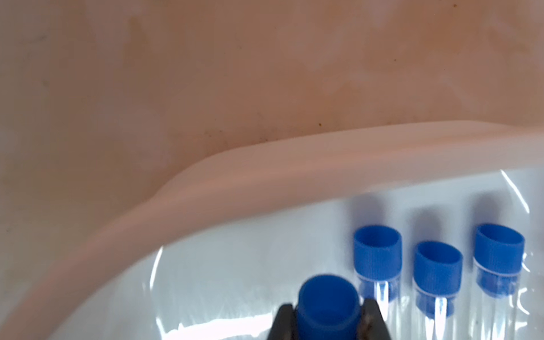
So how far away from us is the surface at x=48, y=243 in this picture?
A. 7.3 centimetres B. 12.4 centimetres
B. 12.4 centimetres
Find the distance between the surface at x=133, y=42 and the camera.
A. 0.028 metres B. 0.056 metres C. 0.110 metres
C. 0.110 metres
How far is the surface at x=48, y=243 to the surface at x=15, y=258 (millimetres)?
9 millimetres
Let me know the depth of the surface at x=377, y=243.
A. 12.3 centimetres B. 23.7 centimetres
A. 12.3 centimetres
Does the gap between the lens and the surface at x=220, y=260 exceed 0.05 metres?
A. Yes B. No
A. Yes
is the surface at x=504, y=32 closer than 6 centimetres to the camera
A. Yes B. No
B. No
